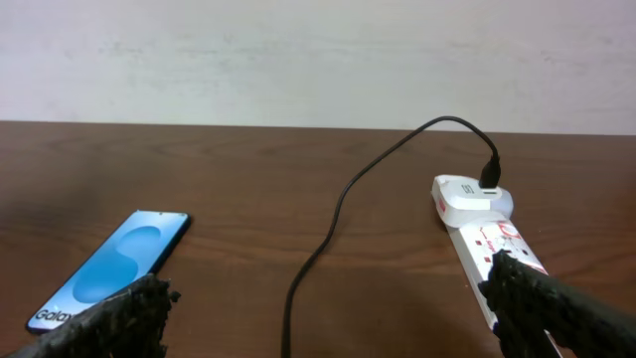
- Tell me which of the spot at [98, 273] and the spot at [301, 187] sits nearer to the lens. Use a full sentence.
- From the camera's viewpoint, the closer of the spot at [98, 273] and the spot at [301, 187] is the spot at [98, 273].
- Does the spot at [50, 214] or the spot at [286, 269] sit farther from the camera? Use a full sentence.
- Of the spot at [50, 214] and the spot at [286, 269], the one sitting further away is the spot at [50, 214].
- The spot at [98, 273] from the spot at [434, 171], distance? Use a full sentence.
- Between the spot at [98, 273] and the spot at [434, 171], the distance is 0.43 m.
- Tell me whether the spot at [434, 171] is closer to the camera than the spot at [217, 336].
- no
